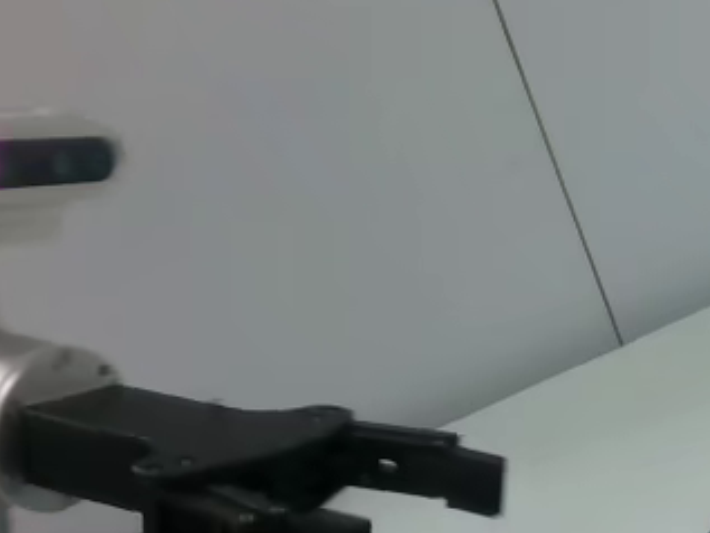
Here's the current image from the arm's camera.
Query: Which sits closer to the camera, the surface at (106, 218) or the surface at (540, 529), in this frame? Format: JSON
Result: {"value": "surface at (540, 529)"}
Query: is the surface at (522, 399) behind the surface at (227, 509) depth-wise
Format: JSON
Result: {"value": true}
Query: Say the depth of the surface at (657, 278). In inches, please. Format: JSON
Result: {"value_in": 33.4}
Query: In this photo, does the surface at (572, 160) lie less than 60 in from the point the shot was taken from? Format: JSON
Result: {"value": true}
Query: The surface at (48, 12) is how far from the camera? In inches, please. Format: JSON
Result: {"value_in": 30.4}
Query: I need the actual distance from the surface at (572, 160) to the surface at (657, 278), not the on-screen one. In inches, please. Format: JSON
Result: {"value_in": 3.8}
